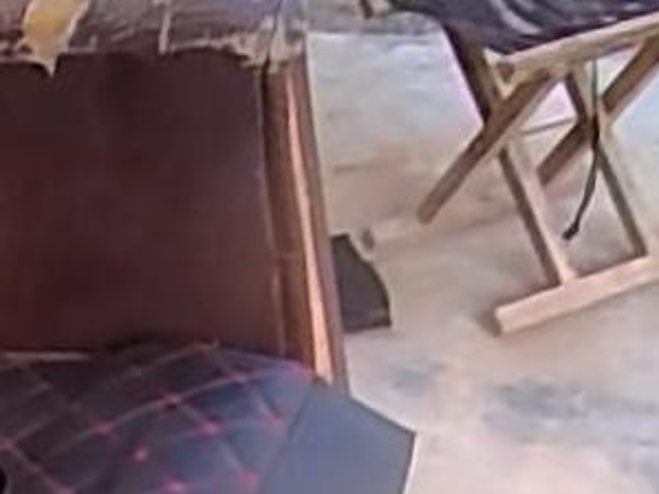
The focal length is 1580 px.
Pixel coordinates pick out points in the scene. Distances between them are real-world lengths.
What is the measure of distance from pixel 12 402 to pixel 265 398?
16.3 cm

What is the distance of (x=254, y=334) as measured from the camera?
969mm

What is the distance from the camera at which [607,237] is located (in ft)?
5.602

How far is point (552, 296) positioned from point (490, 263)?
10.9 centimetres

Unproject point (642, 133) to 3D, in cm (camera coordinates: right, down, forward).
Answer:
(38.6, -14.0, 199.5)

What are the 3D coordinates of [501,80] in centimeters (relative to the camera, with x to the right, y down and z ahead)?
(16.4, -15.9, 153.4)

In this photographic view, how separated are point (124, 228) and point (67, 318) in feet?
0.232

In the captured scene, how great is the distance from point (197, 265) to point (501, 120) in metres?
0.714

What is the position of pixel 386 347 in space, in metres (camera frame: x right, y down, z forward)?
(0.058, 0.101, 1.613)

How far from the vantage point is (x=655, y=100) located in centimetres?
204.4

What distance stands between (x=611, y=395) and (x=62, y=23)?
785 mm

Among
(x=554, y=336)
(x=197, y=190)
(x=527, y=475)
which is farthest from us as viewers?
(x=554, y=336)

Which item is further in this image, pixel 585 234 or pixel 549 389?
pixel 585 234

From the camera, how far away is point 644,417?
1.473 metres

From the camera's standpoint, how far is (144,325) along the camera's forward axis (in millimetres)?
973

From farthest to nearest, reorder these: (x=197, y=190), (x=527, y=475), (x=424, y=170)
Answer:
(x=424, y=170) > (x=527, y=475) > (x=197, y=190)

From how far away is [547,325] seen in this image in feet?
5.328

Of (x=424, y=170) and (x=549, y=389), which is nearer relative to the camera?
(x=549, y=389)

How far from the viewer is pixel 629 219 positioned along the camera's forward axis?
1.700m

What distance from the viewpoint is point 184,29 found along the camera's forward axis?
88.3cm

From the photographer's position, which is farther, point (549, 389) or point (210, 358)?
point (549, 389)

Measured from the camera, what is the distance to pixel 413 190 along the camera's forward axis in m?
2.021

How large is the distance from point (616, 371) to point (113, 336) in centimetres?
69.6
